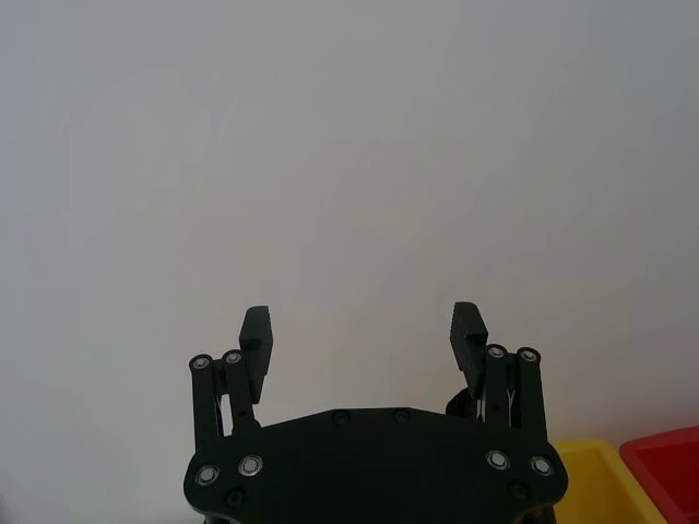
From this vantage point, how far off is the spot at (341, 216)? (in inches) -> 13.3 inches.
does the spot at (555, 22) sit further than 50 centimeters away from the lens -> No.
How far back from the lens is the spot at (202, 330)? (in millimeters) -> 375 millimeters.
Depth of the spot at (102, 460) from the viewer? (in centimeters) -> 42.6 centimeters.
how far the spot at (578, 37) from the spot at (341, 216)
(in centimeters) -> 20.8 centimeters.
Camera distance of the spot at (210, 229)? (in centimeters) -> 34.9 centimeters.
